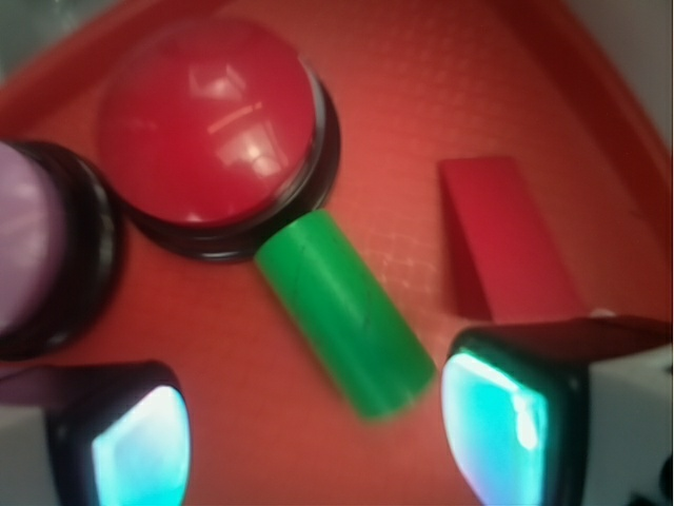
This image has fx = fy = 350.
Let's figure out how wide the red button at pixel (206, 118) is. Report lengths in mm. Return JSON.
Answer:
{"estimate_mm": 67}
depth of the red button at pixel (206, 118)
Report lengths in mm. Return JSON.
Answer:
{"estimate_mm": 101}
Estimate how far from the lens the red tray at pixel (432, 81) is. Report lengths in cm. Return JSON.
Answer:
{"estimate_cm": 13.6}
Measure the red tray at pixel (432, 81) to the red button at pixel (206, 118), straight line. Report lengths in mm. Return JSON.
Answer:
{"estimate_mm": 91}
